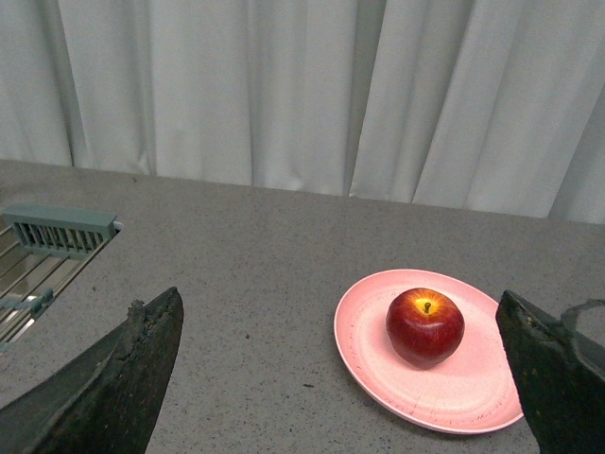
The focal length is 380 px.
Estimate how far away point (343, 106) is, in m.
0.669
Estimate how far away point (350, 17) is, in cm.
59.3
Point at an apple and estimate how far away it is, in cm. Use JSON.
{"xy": [424, 326], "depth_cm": 38.5}
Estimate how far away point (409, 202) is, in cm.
76.1
